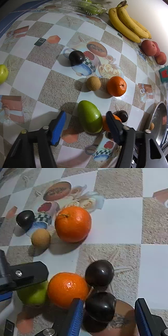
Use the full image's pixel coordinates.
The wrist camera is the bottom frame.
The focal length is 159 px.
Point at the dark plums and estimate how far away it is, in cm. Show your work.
Location: (99, 273)
Edge pixels: (84, 274), (114, 273)
Apparent size = sqrt((114 - 84)^2 + (274 - 273)^2) = 30 px
Physical size ≈ 2.6 cm
Distance from the camera = focal length * physical size / apparent size = 159 * 2.6 / 30 = 13.8 cm
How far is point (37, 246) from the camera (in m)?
0.177
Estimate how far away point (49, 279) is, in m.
0.172
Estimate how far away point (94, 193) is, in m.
0.197
